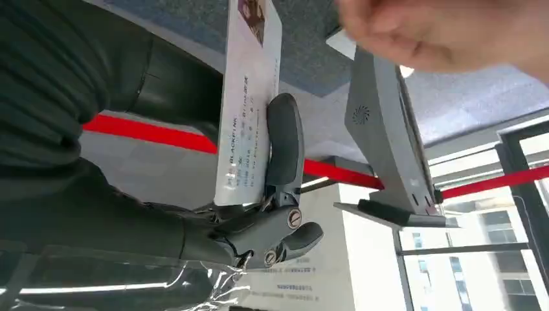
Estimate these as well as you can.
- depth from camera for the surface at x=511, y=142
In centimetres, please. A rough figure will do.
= 284
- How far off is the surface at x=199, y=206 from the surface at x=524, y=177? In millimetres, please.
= 5320
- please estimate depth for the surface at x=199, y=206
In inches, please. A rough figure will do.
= 225
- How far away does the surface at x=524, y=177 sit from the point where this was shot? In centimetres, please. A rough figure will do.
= 113
